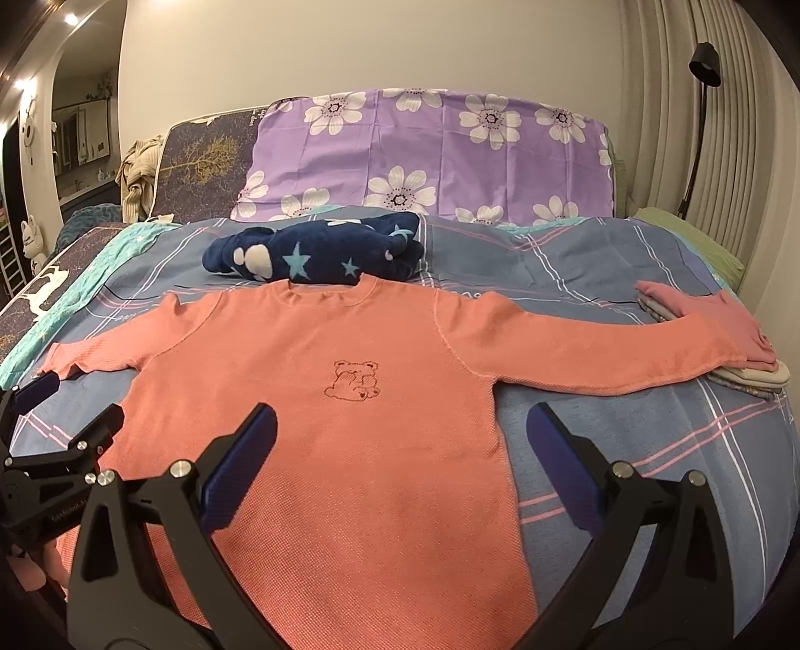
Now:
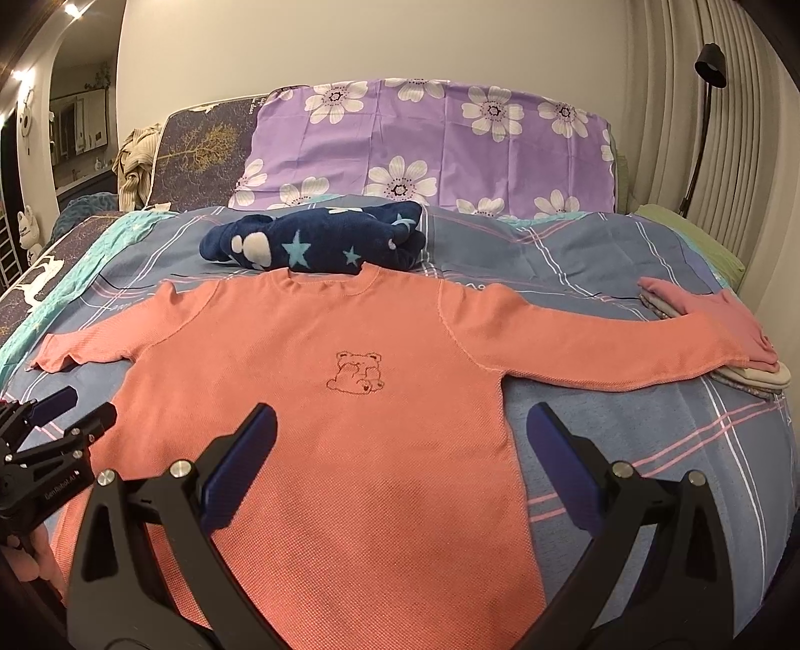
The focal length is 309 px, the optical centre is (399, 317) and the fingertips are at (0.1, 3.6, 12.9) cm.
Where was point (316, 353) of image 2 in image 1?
[315, 362]
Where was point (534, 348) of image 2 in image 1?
[527, 354]
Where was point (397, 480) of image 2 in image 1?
[390, 482]
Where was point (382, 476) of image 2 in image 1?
[376, 478]
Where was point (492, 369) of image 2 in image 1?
[484, 376]
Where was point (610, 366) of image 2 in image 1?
[603, 370]
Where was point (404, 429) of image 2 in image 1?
[398, 433]
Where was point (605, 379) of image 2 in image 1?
[597, 383]
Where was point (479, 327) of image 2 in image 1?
[473, 334]
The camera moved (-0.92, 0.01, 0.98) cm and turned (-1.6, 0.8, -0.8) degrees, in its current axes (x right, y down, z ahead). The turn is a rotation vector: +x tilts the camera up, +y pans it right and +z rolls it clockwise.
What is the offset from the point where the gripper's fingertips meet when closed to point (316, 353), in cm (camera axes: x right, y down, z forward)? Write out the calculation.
Same point in image 1: (315, 362)
Lens distortion: small
Without the rotation = (315, 362) rotated by (1.6, -0.8, 0.8) degrees = (310, 352)
Shift in x = 310 - 316 = -6 px, too small to triangulate
Depth by eye ≈ 29.1 cm
Right of the camera ≈ -8.1 cm
Down from the camera ≈ 3.6 cm
Offset = (right, down, depth) - fingertips = (-8.1, 3.6, 29.1) - (0.1, 3.6, 12.9) = (-8.2, 0.0, 16.2) cm
Between the fingers? no
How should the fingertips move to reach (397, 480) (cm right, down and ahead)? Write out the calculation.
Same point in image 1: (390, 482)
Lens distortion: too large to triangulate
Depth by eye ≈ 18.9 cm
Right of the camera ≈ -0.2 cm
Down from the camera ≈ 11.2 cm
Offset = (right, down, depth) - fingertips = (-0.2, 11.2, 18.9) - (0.1, 3.6, 12.9) = (-0.3, 7.6, 6.0) cm
Between the fingers? no
